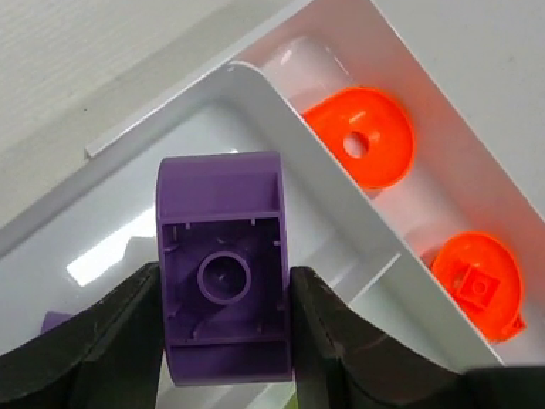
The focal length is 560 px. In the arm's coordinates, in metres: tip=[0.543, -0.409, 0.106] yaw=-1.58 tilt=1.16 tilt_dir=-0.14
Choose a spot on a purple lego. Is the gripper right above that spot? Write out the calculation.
Purple lego: at (222, 237)
Going straight down, the gripper lands at: (236, 277)
Gap right in the picture ≈ -0.006 m
Gap up in the picture ≈ 0.009 m
Picture right, in the arm's axes = (cos(yaw), sin(yaw)) = (cos(-1.58), sin(-1.58)) = (-0.009, -1.000)
Picture up, in the arm's axes = (-sin(yaw), cos(yaw)) = (1.000, -0.009)
Move = gap right * picture right + gap up * picture up = -0.006 * (-0.009, -1.000) + 0.009 * (1.000, -0.009) = (0.009, 0.006) m
Goal = tip + move = (0.543, -0.409) + (0.009, 0.006) = (0.552, -0.403) m
Length of the move = sqrt(0.009^2 + 0.006^2) = 0.011 m
Lined up (within 0.02 m)? 0.011 < 0.02, so yes
